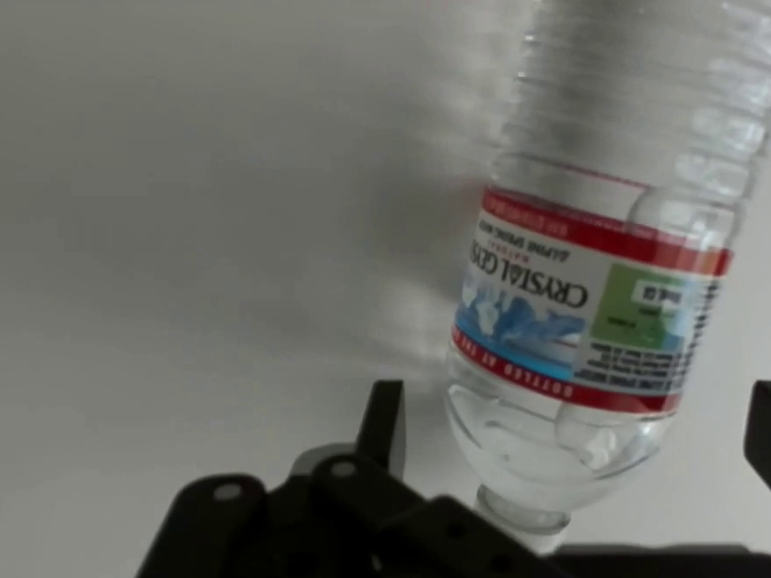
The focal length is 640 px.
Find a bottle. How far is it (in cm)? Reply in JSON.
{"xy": [650, 80], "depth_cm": 13.4}
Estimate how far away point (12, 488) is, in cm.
18.2
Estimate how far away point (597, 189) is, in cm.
14.0
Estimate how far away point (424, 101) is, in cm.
17.7
